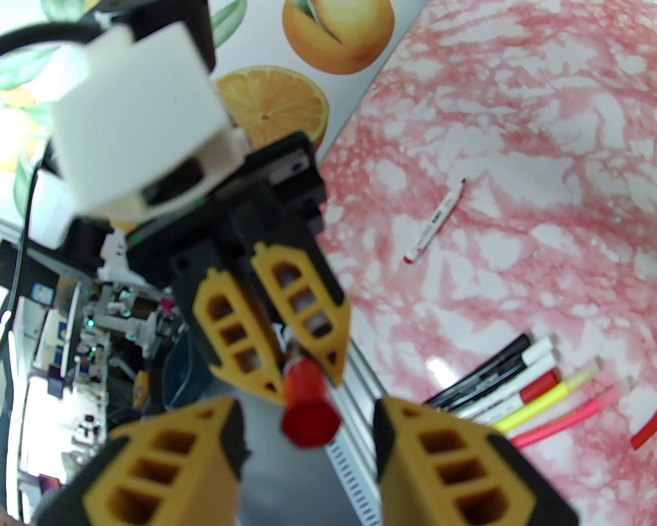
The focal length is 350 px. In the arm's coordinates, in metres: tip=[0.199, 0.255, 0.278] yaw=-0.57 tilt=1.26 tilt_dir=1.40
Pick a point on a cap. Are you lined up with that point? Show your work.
Cap: at (308, 412)
Spot straight below the gripper: (316, 418)
Gap right in the image ≈ 0.007 m (as if seen from straight overhead; perspective puts the point's pixel left of the landing spot)
Gap up in the image ≈ 0.001 m
Image right, in the arm's axes = (cos(yaw), sin(yaw)) = (cos(-0.57), sin(-0.57)) = (0.842, -0.540)
Image up, in the arm's axes = (-sin(yaw), cos(yaw)) = (0.540, 0.842)
Move = gap right * image right + gap up * image up = 0.007 * (0.842, -0.540) + 0.001 * (0.540, 0.842) = (0.006, -0.003) m
New position = tip + move = (0.199, 0.255) + (0.006, -0.003) = (0.205, 0.252) m
Distance to move = sqrt(0.006^2 + (-0.003)^2) = 0.007 m
Lined up (within 0.02 m)? 0.007 < 0.02, so yes
